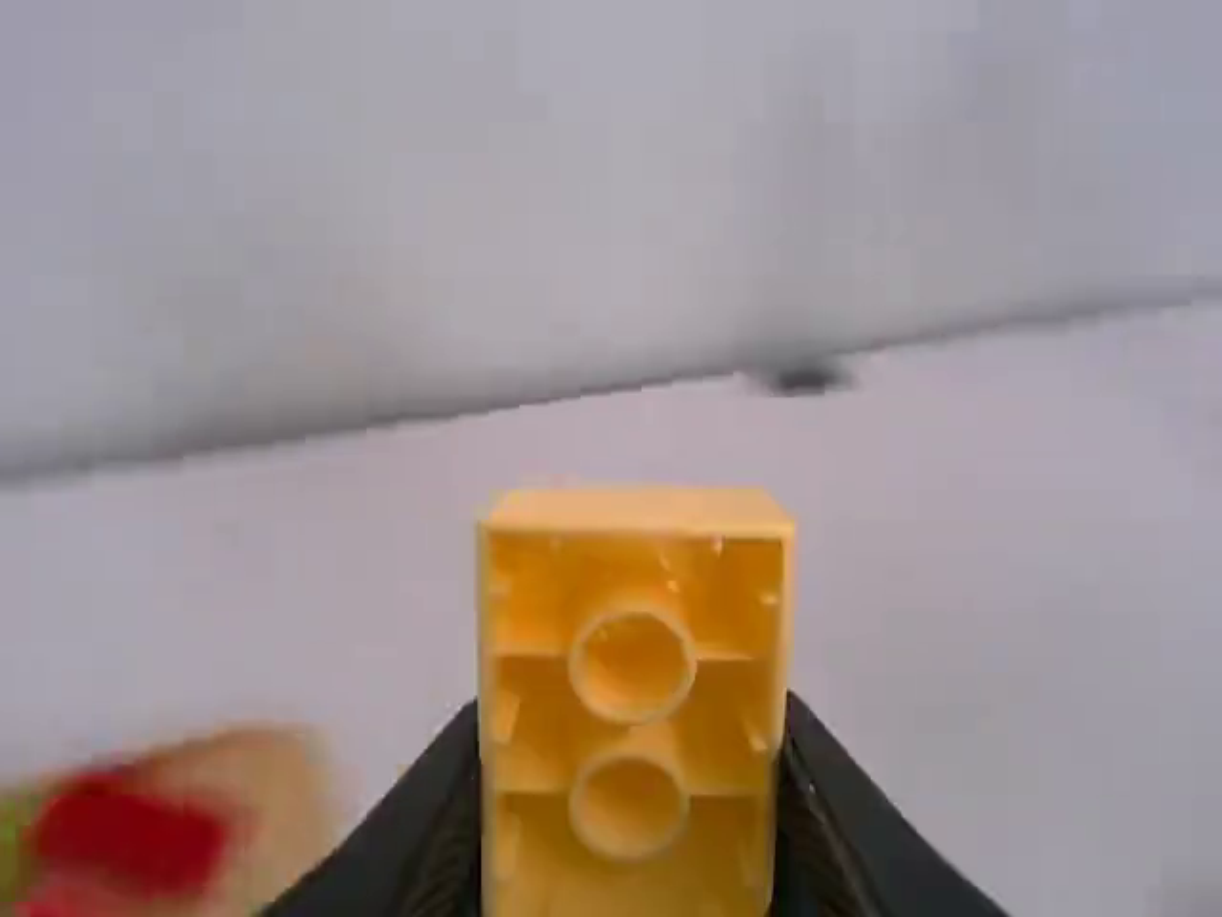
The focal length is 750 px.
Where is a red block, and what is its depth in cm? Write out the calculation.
Pixel: (159, 845)
Opposite edges: (47, 809), (219, 861)
Span in pixels = √((219 - 47)² + (861 - 809)²) = 180 px
True span ≈ 6.3 cm
Distance = focal length · true span / span in pixels = 750 · 6.3 / 180 = 26.2 cm
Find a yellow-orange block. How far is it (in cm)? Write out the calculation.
Pixel: (634, 602)
Opposite edges: (480, 702), (783, 702)
Span in pixels = 783 - 480 = 303 px
True span ≈ 3.1 cm
Distance = focal length · true span / span in pixels = 750 · 3.1 / 303 = 7.7 cm
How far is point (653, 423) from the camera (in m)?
0.488
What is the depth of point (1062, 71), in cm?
46.9
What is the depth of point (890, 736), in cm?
36.7
